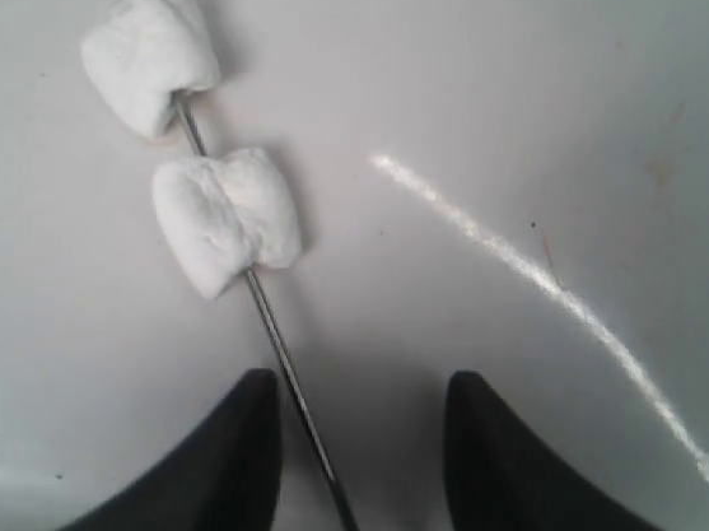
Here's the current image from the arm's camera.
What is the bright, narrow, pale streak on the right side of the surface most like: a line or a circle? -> A line
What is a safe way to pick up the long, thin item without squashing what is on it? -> Grip the bare part of the rod
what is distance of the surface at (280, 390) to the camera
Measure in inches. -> 5.0
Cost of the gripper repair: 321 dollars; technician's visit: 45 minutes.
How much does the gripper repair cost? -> 321 dollars
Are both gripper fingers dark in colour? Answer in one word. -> Yes
